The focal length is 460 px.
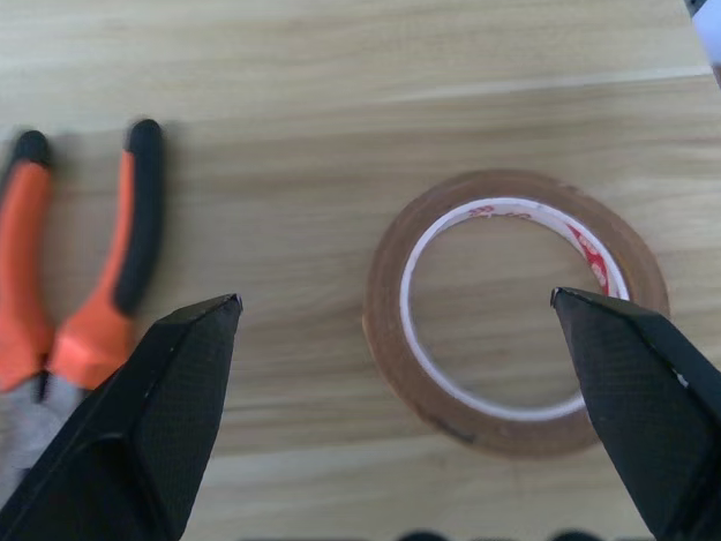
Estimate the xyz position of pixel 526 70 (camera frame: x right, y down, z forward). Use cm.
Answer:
(7.9, -9.5, 21.4)

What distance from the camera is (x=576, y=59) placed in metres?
0.22

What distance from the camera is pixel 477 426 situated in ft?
0.52

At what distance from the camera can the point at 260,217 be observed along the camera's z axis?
18.5 centimetres

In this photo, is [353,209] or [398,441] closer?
[398,441]

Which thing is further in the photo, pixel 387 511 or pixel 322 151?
pixel 322 151

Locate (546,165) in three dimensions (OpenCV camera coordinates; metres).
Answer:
(0.081, -0.046, 0.198)

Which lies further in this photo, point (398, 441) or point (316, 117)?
point (316, 117)

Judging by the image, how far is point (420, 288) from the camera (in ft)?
0.58

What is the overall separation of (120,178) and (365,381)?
131mm

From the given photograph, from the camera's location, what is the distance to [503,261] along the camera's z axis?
0.18 m

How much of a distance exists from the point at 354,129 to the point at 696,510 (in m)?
0.17

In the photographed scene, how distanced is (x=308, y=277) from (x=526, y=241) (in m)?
0.09

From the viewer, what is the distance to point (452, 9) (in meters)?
0.22

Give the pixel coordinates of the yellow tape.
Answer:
(518, 309)

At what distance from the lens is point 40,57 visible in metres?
0.21

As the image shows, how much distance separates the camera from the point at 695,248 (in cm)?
18.6

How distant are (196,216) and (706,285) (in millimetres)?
208
